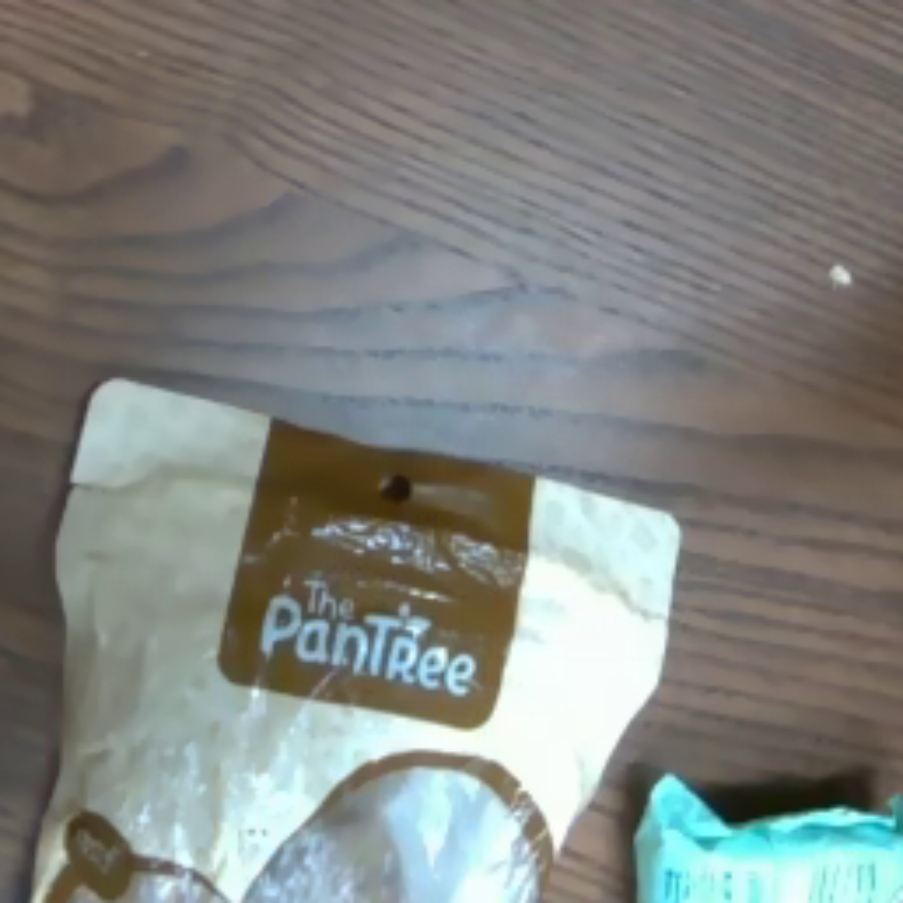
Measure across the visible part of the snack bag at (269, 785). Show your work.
Real size ≈ 12.7 cm
Edge pixels: (64, 746), (563, 842)
Size in pixels = √((563 − 64)² + (842 − 746)²) = 508 px
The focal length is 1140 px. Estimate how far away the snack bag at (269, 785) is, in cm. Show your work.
Distance from the camera = focal length × real size / size in pixels = 1140 × 12.7 / 508 = 28.5 cm
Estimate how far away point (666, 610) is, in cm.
29.6
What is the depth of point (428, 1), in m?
0.292
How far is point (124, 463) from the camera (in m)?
0.275
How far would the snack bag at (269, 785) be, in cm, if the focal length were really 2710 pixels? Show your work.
Distance from the camera = focal length × real size / size in pixels = 2710 × 12.7 / 508 = 67.8 cm
